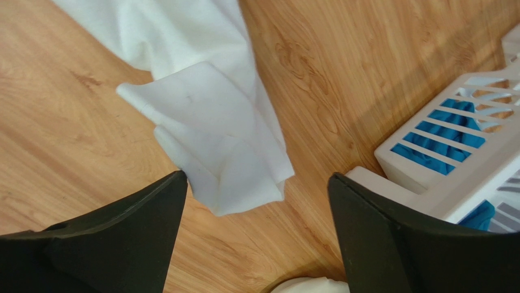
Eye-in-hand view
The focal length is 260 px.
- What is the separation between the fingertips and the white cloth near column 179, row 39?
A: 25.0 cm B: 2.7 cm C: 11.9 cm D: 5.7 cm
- C
